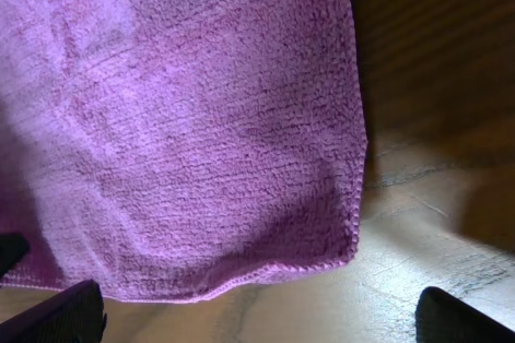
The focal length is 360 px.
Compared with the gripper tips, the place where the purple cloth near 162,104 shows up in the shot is higher.
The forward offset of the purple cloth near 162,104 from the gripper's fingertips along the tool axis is 94 millimetres.
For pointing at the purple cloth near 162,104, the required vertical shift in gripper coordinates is up.
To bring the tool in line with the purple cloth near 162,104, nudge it left.
